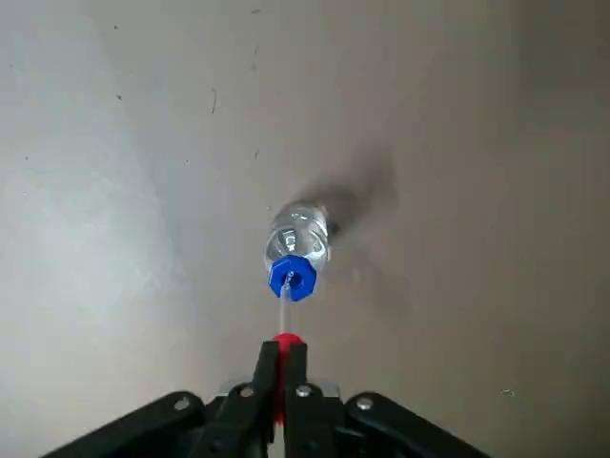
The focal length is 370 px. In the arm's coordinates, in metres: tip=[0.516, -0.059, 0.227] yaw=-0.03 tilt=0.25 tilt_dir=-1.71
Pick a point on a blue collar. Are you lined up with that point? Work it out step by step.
Blue collar: at (294, 279)
Spot straight below the gripper: (302, 214)
Gap right in the image ≈ -0.004 m
Gap up in the image ≈ -0.027 m
Image right, in the arm's axes = (cos(yaw), sin(yaw)) = (cos(-0.03), sin(-0.03)) = (1.000, -0.030)
Image up, in the arm's axes = (-sin(yaw), cos(yaw)) = (0.030, 1.000)
Move = gap right × image right + gap up × image up = -0.004 × (1.000, -0.030) + (-0.027) × (0.030, 1.000) = (-0.005, -0.027) m
Target = tip + move = (0.516, -0.059) + (-0.005, -0.027) = (0.511, -0.086) m
Length of the move = √((-0.005)² + (-0.027)²) = 0.027 m
Lined up (within 0.02 m)? 0.027 ≥ 0.02, so no
